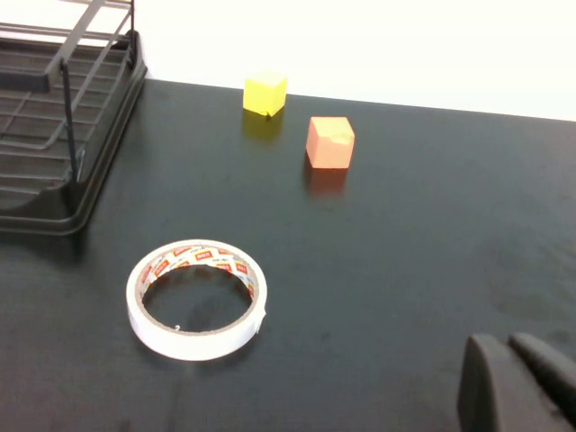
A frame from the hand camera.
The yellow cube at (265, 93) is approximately 1.8 inches in width.
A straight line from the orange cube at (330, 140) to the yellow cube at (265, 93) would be 4.4 inches long.
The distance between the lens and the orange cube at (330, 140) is 20.8 inches.
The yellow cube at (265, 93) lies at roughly 23.4 inches from the camera.
